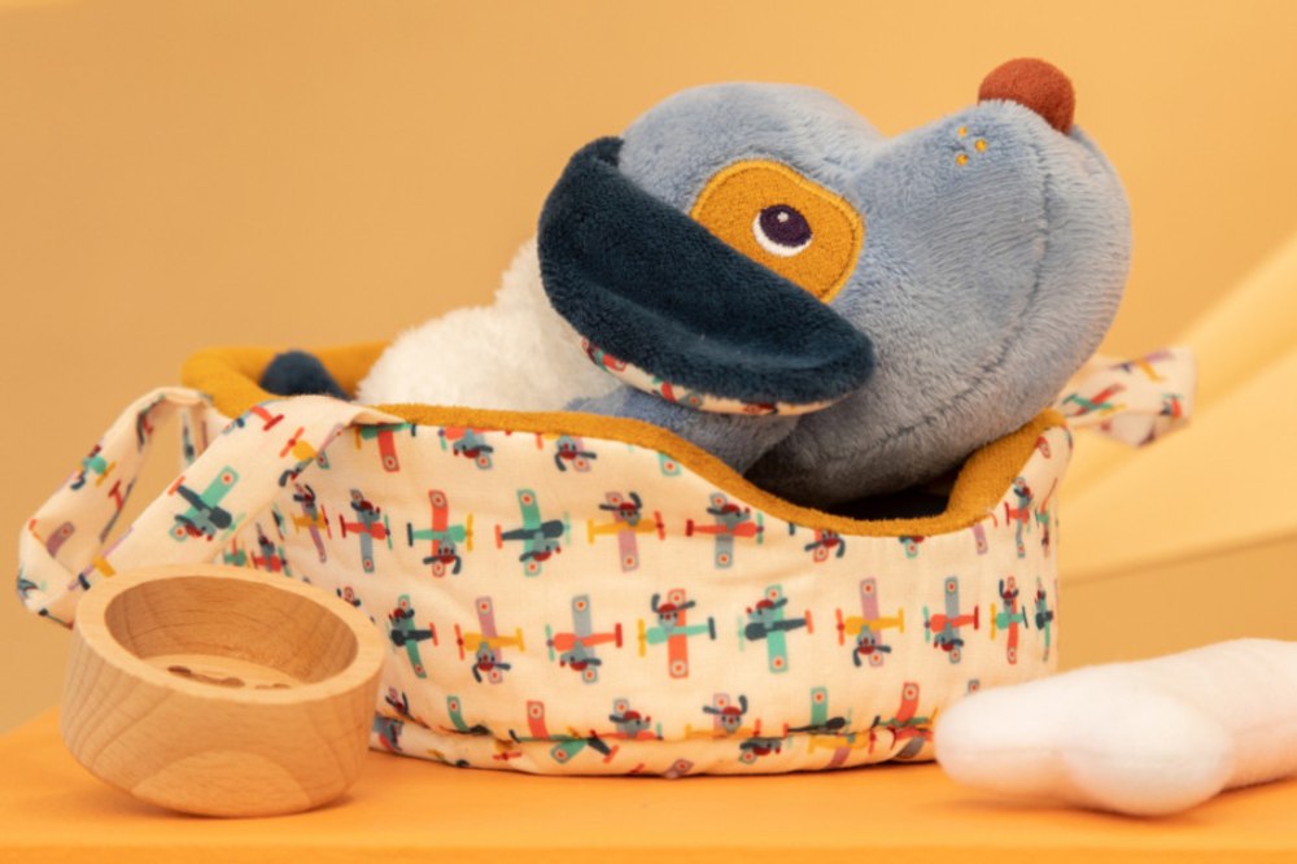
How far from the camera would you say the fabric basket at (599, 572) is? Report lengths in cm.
60.6 cm
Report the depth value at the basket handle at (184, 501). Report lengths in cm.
60.2 cm
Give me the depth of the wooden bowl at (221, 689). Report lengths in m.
0.551 m
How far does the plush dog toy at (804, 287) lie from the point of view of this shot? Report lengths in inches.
24.6 in
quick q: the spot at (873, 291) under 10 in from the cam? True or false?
false
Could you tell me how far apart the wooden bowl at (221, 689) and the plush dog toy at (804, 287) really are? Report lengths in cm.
18.0 cm
